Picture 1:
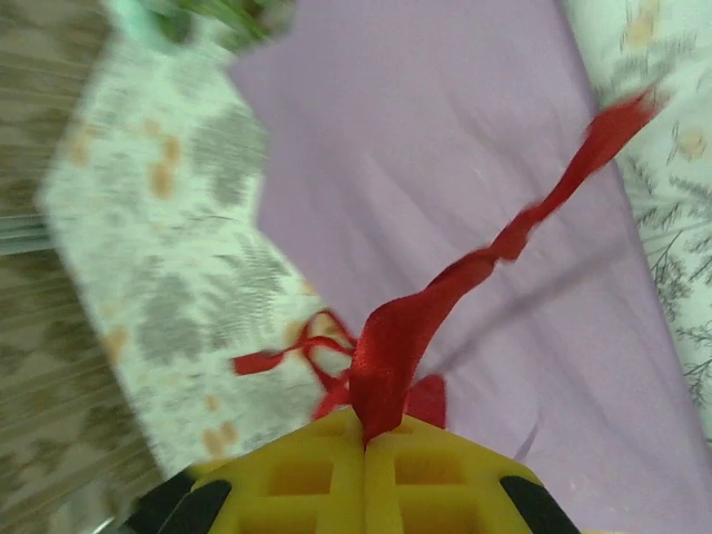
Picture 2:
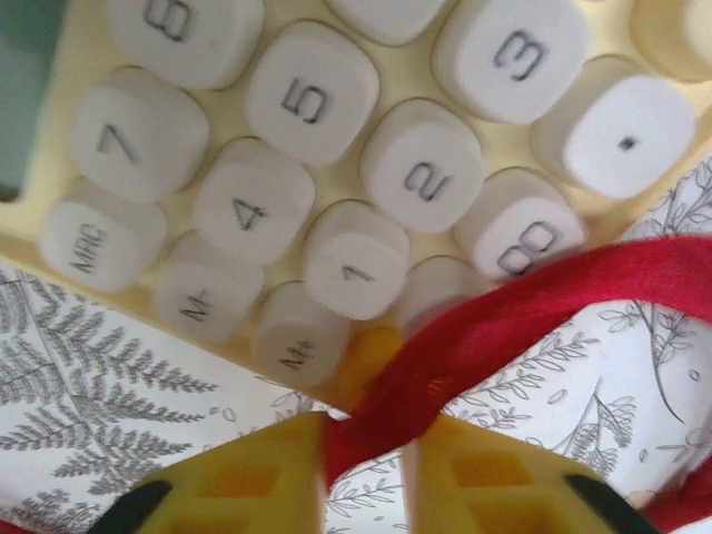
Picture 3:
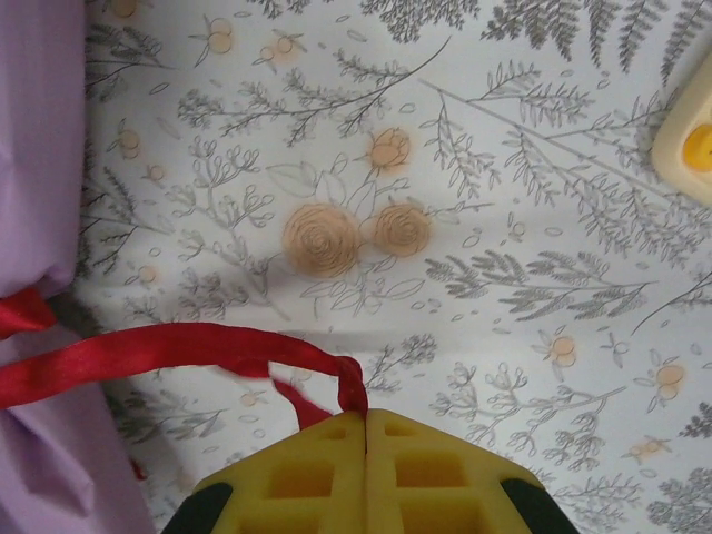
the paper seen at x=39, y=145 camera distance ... 6.0 inches
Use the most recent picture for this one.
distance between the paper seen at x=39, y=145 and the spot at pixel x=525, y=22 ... 7.9 inches
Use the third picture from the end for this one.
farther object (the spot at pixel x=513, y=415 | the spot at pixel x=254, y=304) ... the spot at pixel x=254, y=304
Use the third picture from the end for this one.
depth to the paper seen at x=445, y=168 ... 10.6 inches
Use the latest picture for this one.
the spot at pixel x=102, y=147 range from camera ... 8.5 inches
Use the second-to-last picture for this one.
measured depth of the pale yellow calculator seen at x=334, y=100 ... 2.3 inches
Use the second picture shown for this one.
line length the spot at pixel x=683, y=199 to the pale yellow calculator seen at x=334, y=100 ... 3.0 inches
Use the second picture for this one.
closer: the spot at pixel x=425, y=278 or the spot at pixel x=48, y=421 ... the spot at pixel x=425, y=278
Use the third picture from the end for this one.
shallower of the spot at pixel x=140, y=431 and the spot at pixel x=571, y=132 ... the spot at pixel x=571, y=132
